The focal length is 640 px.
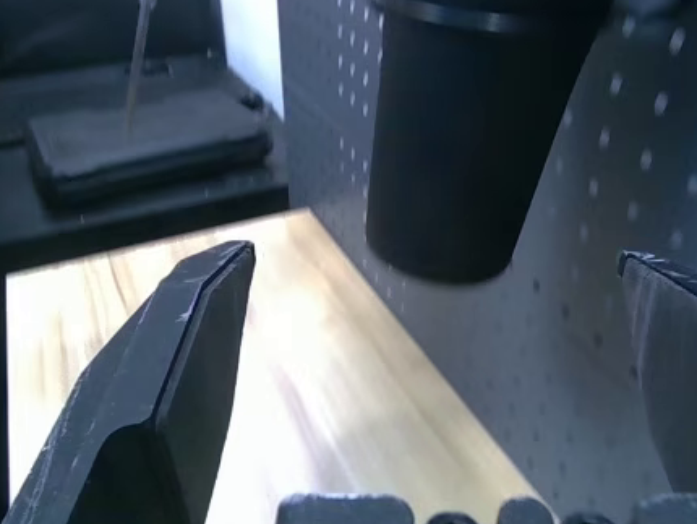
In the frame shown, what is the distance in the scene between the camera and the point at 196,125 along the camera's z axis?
98.2cm

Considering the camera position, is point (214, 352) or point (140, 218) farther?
point (140, 218)

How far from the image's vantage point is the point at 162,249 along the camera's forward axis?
0.624 m

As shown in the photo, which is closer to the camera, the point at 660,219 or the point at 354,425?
the point at 660,219

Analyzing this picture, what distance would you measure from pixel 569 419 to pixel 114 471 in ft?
1.013

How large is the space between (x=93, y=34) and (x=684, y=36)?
1.362 m

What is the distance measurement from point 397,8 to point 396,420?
12.39 inches

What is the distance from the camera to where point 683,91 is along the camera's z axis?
23.0 centimetres

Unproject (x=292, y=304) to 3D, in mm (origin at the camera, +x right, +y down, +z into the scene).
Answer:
(-47, 35, 557)

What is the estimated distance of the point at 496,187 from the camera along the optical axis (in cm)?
22.1

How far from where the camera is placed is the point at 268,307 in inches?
21.79

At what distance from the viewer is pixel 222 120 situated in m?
1.001

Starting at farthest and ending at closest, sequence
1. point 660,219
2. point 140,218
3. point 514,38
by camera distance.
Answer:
point 140,218, point 660,219, point 514,38

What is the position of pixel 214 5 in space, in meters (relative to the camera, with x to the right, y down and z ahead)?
(-0.296, -0.569, 1.412)

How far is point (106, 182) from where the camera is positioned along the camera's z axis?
895mm

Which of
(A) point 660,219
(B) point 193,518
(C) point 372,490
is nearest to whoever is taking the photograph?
(B) point 193,518

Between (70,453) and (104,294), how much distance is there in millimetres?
519

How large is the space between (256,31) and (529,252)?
0.997 meters

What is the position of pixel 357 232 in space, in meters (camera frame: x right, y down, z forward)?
(0.008, -0.027, 0.571)

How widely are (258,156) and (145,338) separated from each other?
0.927m

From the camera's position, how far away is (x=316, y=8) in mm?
536

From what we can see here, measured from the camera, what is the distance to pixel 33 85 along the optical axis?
1.316m

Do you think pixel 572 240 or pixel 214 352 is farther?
pixel 572 240
